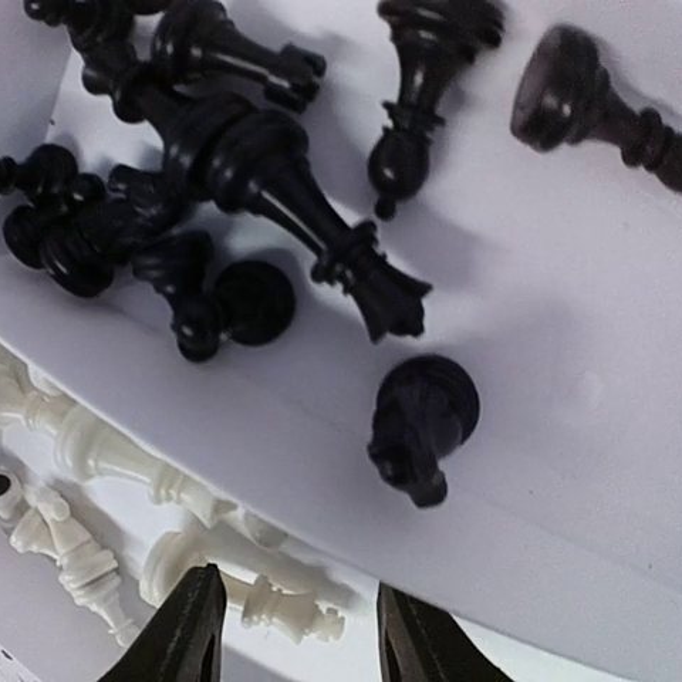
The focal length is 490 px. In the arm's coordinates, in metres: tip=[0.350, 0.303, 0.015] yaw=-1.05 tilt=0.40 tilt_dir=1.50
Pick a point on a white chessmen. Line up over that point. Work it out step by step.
White chessmen: pixel (294, 614)
Spot straight below the gripper: (304, 575)
Error right in the picture ≈ 0.000 m
Error up in the picture ≈ -0.007 m
Picture right, in the arm's axes = (cos(yaw), sin(yaw)) = (cos(-1.05), sin(-1.05)) = (0.498, -0.867)
Picture up, in the arm's axes = (-sin(yaw), cos(yaw)) = (0.867, 0.498)
Move = error right × picture right + error up × picture up = 0.000 × (0.498, -0.867) + (-0.007) × (0.867, 0.498) = (-0.006, -0.003) m
Target = tip + move = (0.350, 0.303) + (-0.006, -0.003) = (0.344, 0.300) m
Length of the move = √((-0.006)² + (-0.003)²) = 0.007 m
Lined up to begin with (within 0.02 m)? 0.007 < 0.02, so yes
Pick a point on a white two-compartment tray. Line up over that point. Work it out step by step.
White two-compartment tray: pixel (584, 539)
Spot straight below the gripper: (304, 575)
Error right in the picture ≈ 0.058 m
Error up in the picture ≈ 0.014 m
Picture right, in the arm's axes = (cos(yaw), sin(yaw)) = (cos(-1.05), sin(-1.05)) = (0.498, -0.867)
Picture up, in the arm's axes = (-sin(yaw), cos(yaw)) = (0.867, 0.498)
Move = error right × picture right + error up × picture up = 0.058 × (0.498, -0.867) + 0.014 × (0.867, 0.498) = (0.041, -0.043) m
Target = tip + move = (0.350, 0.303) + (0.041, -0.043) = (0.391, 0.260) m
Length of the move = √(0.041² + (-0.043)²) = 0.059 m
Lined up to begin with (within 0.02 m)? 0.059 ≥ 0.02, so no
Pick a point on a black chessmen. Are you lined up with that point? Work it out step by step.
Black chessmen: pixel (566, 103)
Spot straight below the gripper: (304, 575)
Error right in the picture ≈ 0.044 m
Error up in the picture ≈ 0.090 m
Picture right, in the arm's axes = (cos(yaw), sin(yaw)) = (cos(-1.05), sin(-1.05)) = (0.498, -0.867)
Picture up, in the arm's axes = (-sin(yaw), cos(yaw)) = (0.867, 0.498)
Move = error right × picture right + error up × picture up = 0.044 × (0.498, -0.867) + 0.090 × (0.867, 0.498) = (0.100, 0.007) m
Target = tip + move = (0.350, 0.303) + (0.100, 0.007) = (0.450, 0.310) m
Length of the move = √(0.100² + 0.007²) = 0.100 m
Lined up (within 0.02 m)? 0.100 ≥ 0.02, so no
